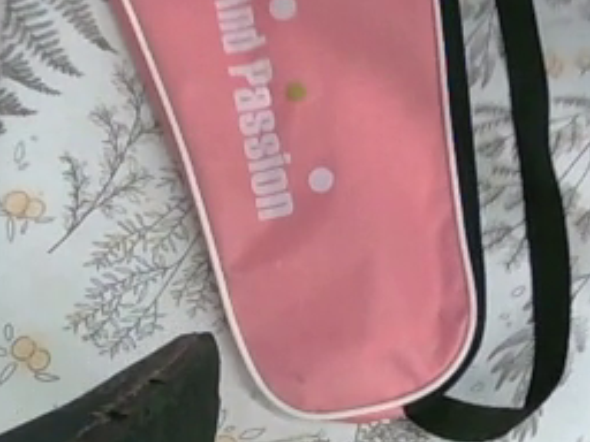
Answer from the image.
Q1. What depth would a depth sensor at the camera report for the point at [328, 261]? Tell me briefly.
A1. 36.8 cm, roughly.

Q2. How far off is the point at [144, 125] from whoever took this picture? Tell me briefly.
A2. The camera is 40.5 cm from the point at [144, 125].

Q3. Given 88 cm, is the point at [307, 360] nearer the camera than that? Reply YES or NO.
A3. YES

Q4. Give the depth of the point at [448, 189] relative to the camera. Tell me briefly.
A4. Maybe 37.4 cm.

Q5. For this image, determine the depth of the point at [298, 307]. Tell me briefly.
A5. The camera is 36.6 cm from the point at [298, 307].

